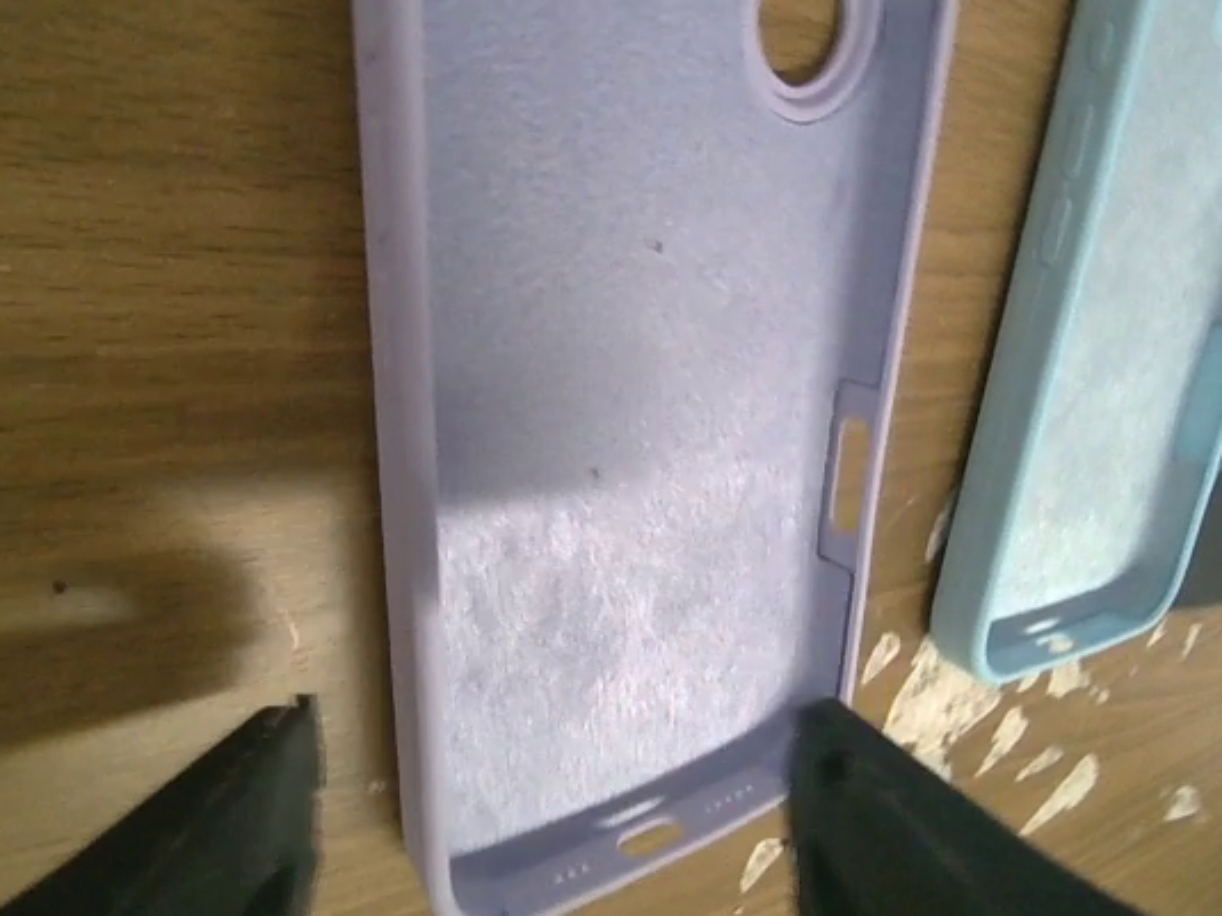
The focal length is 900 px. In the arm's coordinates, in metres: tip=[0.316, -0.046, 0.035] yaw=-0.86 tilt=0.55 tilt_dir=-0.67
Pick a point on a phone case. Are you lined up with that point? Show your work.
Phone case: at (645, 243)
Spot straight below the gripper: (459, 657)
Offset right in the picture ≈ 0.027 m
Offset up in the picture ≈ 0.050 m
Picture right, in the arm's axes = (cos(yaw), sin(yaw)) = (cos(-0.86), sin(-0.86)) = (0.652, -0.758)
Picture up, in the arm's axes = (-sin(yaw), cos(yaw)) = (0.758, 0.652)
Move = offset right × picture right + offset up × picture up = 0.027 × (0.652, -0.758) + 0.050 × (0.758, 0.652) = (0.056, 0.012) m
New position = tip + move = (0.316, -0.046) + (0.056, 0.012) = (0.372, -0.034) m
Distance to move = √(0.056² + 0.012²) = 0.057 m
Lined up (within 0.02 m)? 0.057 ≥ 0.02, so no
